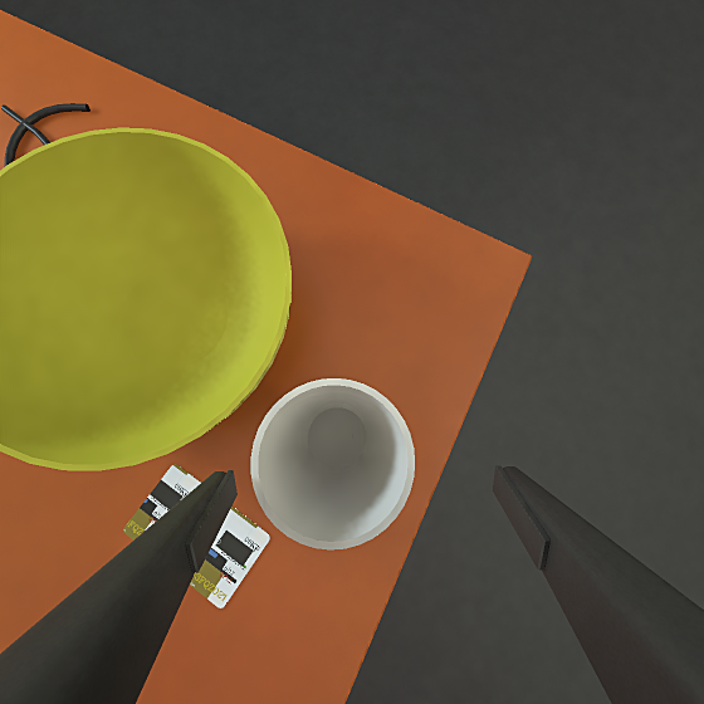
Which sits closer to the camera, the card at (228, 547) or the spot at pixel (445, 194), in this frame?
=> the card at (228, 547)
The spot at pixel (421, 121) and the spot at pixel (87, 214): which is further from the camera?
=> the spot at pixel (421, 121)
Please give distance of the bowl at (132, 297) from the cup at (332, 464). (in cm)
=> 19.5 cm
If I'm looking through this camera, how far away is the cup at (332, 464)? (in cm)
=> 22.1 cm
